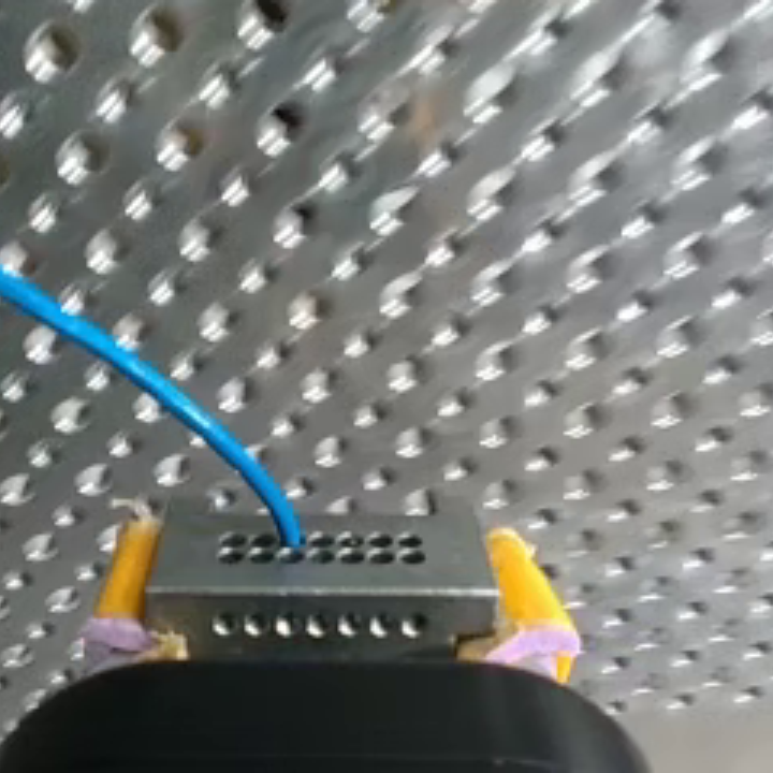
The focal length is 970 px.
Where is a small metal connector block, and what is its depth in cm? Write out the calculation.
Location: (368, 594)
Edge pixels: (150, 579), (497, 591)
Apparent size = sqrt((497 - 150)^2 + (591 - 579)^2) = 347 px
Physical size ≈ 4.1 cm
Distance = focal length * physical size / apparent size = 970 * 4.1 / 347 = 11.5 cm
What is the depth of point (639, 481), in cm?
24.2
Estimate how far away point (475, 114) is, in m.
0.187
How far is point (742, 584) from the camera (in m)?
0.264
